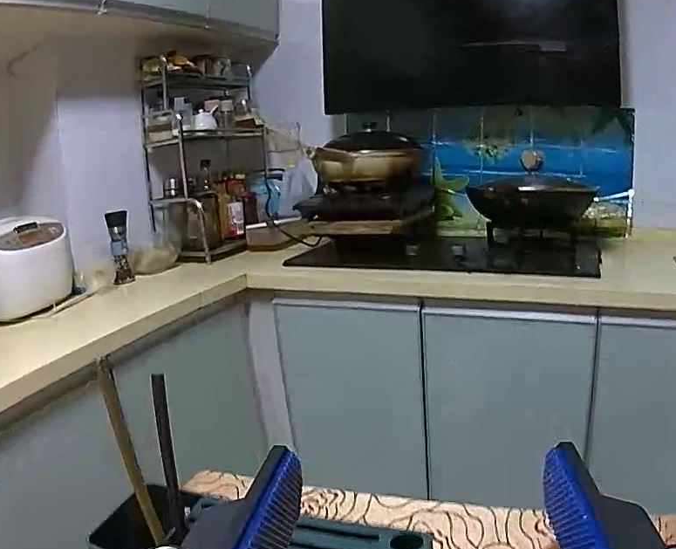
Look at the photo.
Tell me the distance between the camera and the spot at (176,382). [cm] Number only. 108
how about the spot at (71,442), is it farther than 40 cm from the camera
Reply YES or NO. YES
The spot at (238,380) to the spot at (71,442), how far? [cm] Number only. 52
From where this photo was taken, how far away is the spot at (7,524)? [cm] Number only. 67
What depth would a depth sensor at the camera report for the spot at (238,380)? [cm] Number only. 128
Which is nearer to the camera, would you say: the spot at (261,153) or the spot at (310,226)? spot at (310,226)
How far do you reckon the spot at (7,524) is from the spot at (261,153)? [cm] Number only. 139
